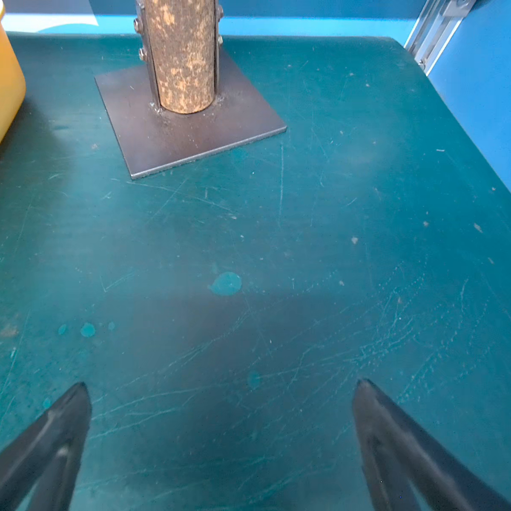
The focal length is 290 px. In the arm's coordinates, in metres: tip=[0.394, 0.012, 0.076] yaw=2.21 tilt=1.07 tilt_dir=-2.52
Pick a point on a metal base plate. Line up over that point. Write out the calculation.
Metal base plate: pixel (190, 137)
Where the gripper would land: (219, 429)
Offset right in the picture ≈ -0.027 m
Offset up in the picture ≈ 0.210 m
Picture right, in the arm's axes = (cos(yaw), sin(yaw)) = (cos(2.21), sin(2.21)) = (-0.597, 0.803)
Picture up, in the arm's axes = (-sin(yaw), cos(yaw)) = (-0.803, -0.597)
Move = offset right × picture right + offset up × picture up = -0.027 × (-0.597, 0.803) + 0.210 × (-0.803, -0.597) = (-0.153, -0.147) m
Target = tip + move = (0.394, 0.012) + (-0.153, -0.147) = (0.241, -0.135) m
Distance to move = √((-0.153)² + (-0.147)²) = 0.212 m
Lined up before the move (within 0.02 m)? 0.212 ≥ 0.02, so no
